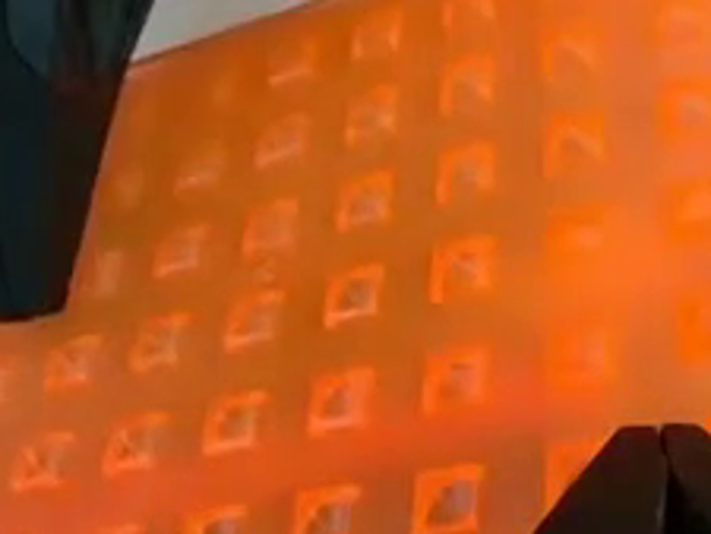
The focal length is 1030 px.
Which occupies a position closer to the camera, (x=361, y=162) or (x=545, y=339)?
(x=545, y=339)

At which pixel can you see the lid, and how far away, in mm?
(488, 263), 128 mm

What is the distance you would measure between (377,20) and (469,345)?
6.3 cm

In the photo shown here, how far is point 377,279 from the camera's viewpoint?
136 millimetres

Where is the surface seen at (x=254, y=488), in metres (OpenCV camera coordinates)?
(-0.012, 0.027, 0.129)

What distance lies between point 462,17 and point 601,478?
8.7 cm

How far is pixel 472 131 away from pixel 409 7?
30 millimetres

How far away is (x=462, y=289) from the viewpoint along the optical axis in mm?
129

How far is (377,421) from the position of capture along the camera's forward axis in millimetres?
125

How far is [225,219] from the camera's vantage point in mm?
157

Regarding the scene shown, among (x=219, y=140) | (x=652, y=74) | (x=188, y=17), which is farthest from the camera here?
(x=188, y=17)

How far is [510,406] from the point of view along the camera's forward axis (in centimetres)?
11.7

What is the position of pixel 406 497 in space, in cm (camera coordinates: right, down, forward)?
(0.6, 2.6, 11.7)

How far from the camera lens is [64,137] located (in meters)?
0.15

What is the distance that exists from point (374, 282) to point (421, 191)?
0.01 metres

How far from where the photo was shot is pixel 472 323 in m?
0.12

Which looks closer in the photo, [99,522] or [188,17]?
[99,522]

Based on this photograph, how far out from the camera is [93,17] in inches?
5.68
